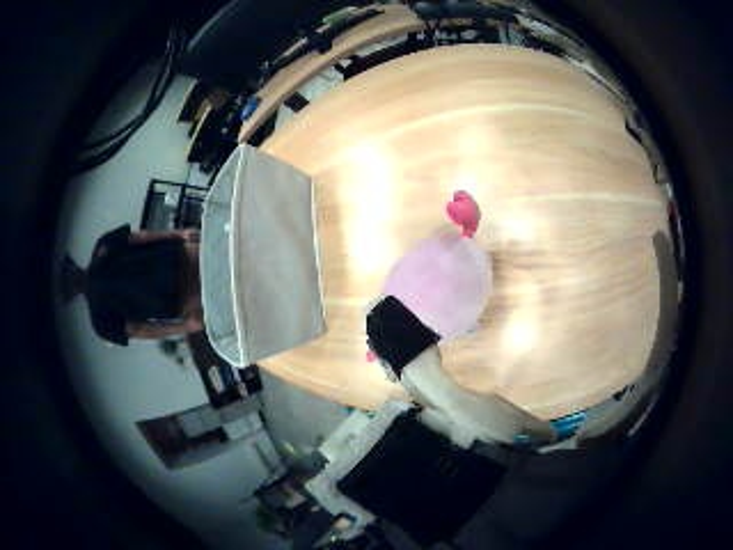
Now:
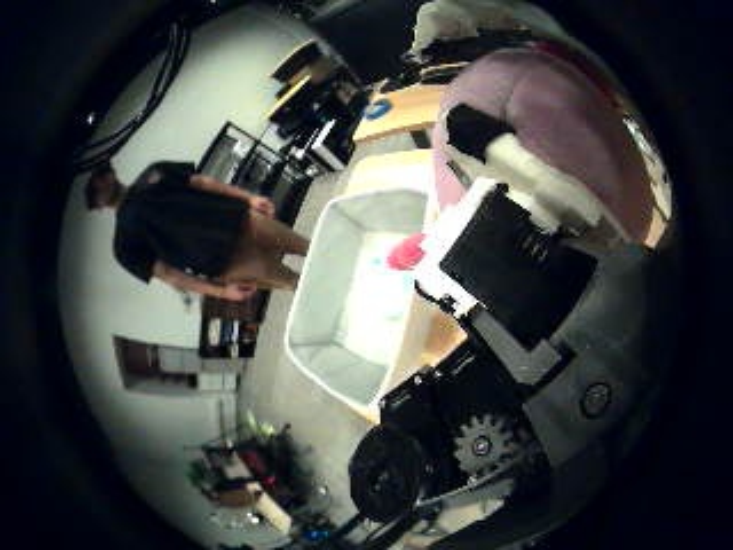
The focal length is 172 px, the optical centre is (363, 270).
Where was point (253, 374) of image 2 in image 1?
[271, 404]
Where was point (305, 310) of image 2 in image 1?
[216, 301]
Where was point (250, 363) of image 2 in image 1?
[263, 394]
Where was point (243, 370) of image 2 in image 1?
[261, 404]
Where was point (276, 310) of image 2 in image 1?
hidden
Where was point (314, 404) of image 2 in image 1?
[331, 406]
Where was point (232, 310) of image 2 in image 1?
hidden
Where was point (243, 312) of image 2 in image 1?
hidden
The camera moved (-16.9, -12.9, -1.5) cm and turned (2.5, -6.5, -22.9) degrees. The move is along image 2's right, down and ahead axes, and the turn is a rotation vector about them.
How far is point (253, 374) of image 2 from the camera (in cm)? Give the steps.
In image 1: (271, 404)
Lens distortion: too large to triangulate
Depth ≈ 203.0 cm
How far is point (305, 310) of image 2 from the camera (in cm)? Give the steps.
In image 1: (216, 301)
Lens distortion: too large to triangulate
Depth ≈ 35.6 cm
